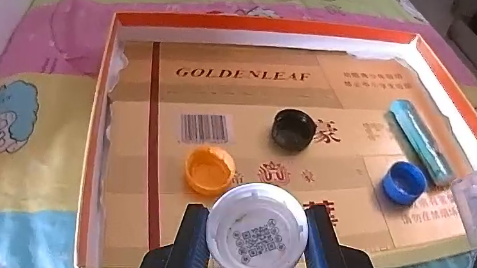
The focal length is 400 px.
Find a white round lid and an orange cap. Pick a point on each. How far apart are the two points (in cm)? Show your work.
White round lid: at (258, 231), depth ≈ 11.8 cm
Orange cap: at (207, 164), depth ≈ 25.0 cm
Gap across the image ≈ 3.2 cm
Depth gap = 25.0 − 11.8 = 13.2 cm
Straight-line distance = √(gap across the image² + depth gap²) = √(3.2² + 13.2²) = 13.6 cm
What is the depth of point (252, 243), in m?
0.117
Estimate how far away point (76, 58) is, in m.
0.315
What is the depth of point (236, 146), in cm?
26.9
